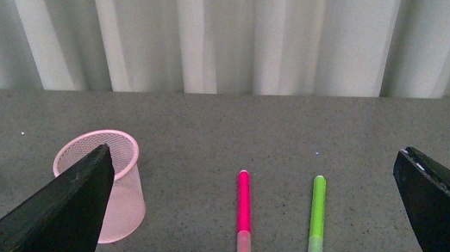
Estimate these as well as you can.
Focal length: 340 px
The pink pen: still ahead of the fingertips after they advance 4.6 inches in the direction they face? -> yes
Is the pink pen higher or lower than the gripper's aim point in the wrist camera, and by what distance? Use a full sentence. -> According to the wrist camera, the pink pen sits relative to the claw's center line at 10.8 inches down.
